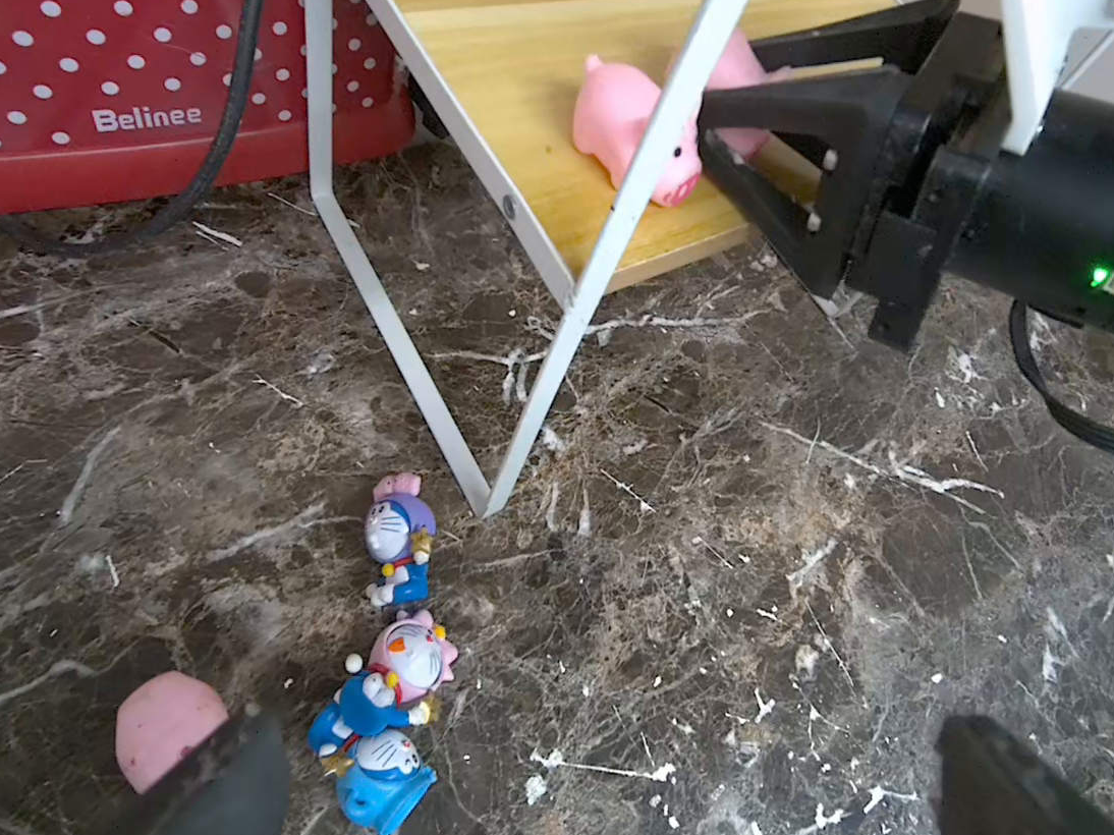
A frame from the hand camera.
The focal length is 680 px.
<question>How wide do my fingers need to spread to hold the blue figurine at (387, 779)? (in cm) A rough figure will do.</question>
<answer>3 cm</answer>
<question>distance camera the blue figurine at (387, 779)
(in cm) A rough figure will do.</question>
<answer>24 cm</answer>
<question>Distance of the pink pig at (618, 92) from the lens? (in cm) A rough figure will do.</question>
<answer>21 cm</answer>
